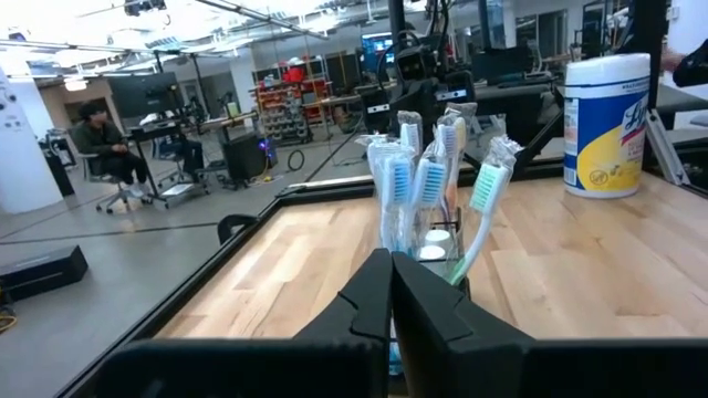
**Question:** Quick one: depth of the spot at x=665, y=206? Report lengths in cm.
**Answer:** 55.2

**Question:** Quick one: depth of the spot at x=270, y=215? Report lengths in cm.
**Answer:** 80.2

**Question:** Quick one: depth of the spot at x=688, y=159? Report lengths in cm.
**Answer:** 72.6

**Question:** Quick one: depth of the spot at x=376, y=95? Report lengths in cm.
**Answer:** 60.9

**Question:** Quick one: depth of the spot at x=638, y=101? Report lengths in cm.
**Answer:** 55.8

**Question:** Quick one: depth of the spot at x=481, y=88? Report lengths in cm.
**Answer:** 123.5

